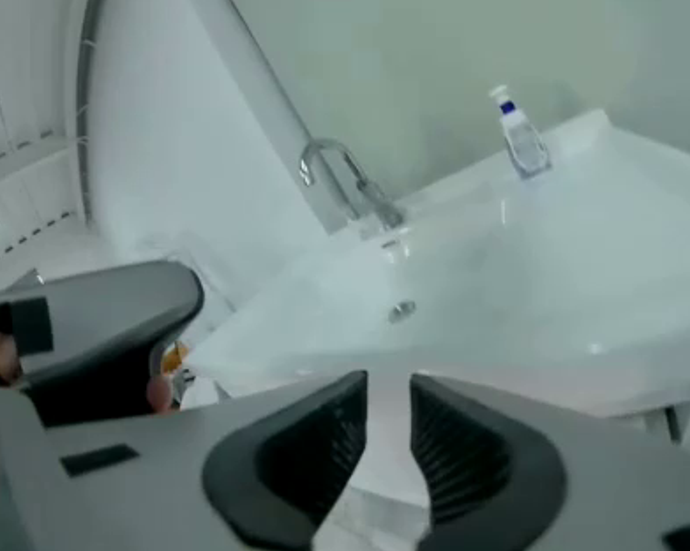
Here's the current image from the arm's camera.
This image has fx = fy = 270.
Is the point at [195, 233] less than 1.1 meters from the camera? Answer in JSON.
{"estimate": false}
How much distance separates the camera from the point at [210, 29]? I need it in m. Answer in JSON.
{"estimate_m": 0.665}
Please report the distance between the lens and the point at [272, 299]. I need it in m. Answer in JSON.
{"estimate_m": 0.762}
Can you tell if the point at [166, 216] is closer to the camera than the point at [300, 7]? Answer in JSON.
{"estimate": false}
Looking at this photo, would you say the point at [625, 166] is nearer to the camera than the point at [376, 73]? Answer in JSON.
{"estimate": true}
